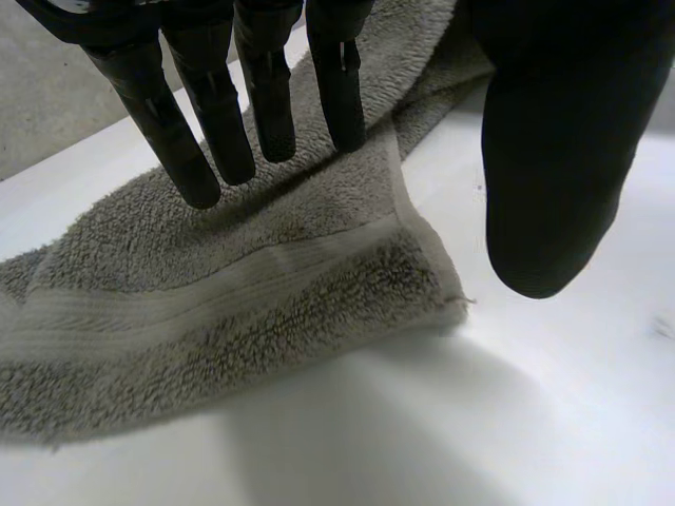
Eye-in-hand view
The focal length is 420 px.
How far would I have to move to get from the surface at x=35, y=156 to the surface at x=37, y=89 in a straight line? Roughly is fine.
0.09 m

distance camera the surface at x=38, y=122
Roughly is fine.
0.55 m

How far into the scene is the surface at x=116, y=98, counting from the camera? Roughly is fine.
0.59 m

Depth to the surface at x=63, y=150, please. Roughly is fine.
0.58 m

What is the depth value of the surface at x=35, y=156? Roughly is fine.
0.56 m

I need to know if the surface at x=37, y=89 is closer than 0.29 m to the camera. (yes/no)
no

